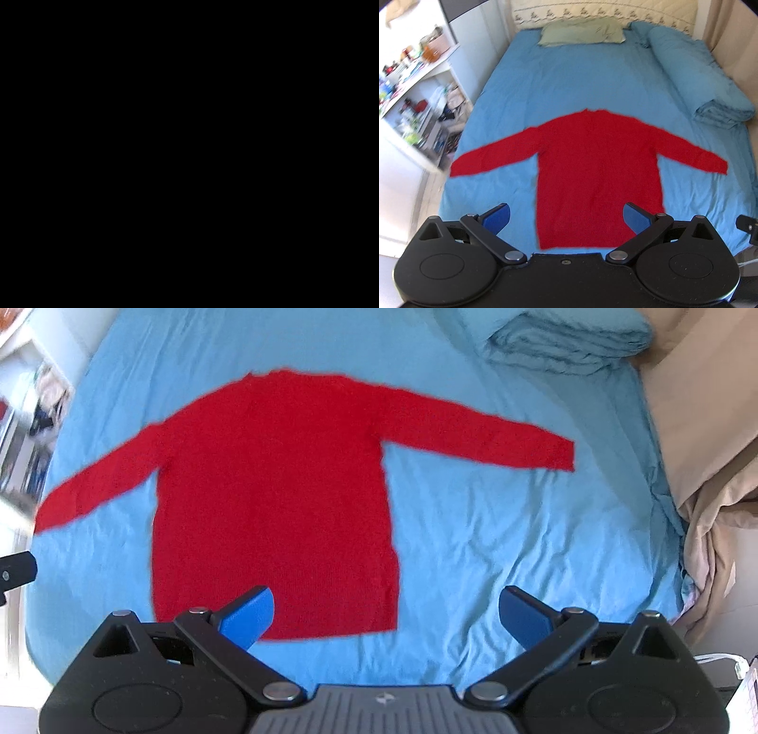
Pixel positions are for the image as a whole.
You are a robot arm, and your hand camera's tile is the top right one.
the rolled blue duvet near [706, 78] camera range: 23.7 in.
the green pillow near [582, 32] camera range: 41.2 in.
the blue bed near [573, 78] camera range: 34.7 in.
